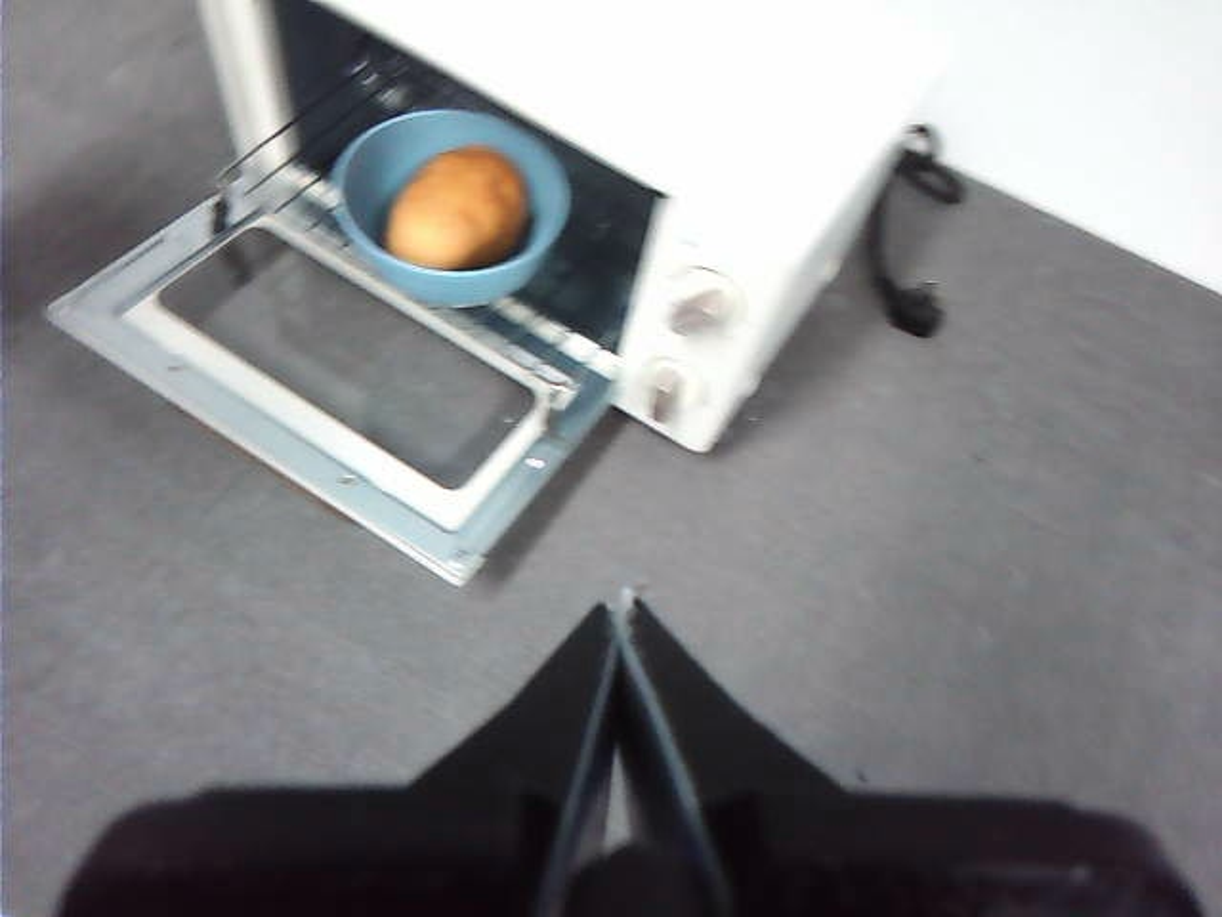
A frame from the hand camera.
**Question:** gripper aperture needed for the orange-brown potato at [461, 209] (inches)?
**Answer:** Looks like 3.0 in.

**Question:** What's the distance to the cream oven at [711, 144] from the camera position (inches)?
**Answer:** Maybe 15.9 in.

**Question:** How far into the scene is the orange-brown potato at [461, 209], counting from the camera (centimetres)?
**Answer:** Depth: 44.3 cm.

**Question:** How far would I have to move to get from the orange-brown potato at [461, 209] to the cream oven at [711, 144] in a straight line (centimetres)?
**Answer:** I'd say 13.2 cm.

